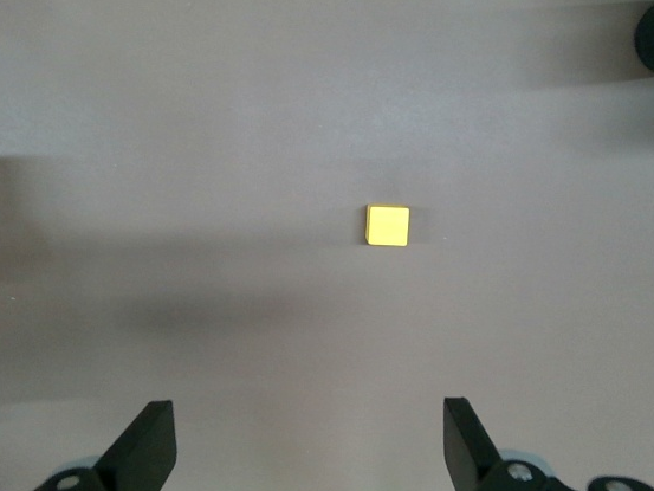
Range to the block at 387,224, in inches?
around 23.2 inches

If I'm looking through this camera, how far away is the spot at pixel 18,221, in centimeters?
around 64.4 centimeters

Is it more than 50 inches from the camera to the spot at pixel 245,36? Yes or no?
no

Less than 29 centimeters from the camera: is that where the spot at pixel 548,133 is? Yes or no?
no

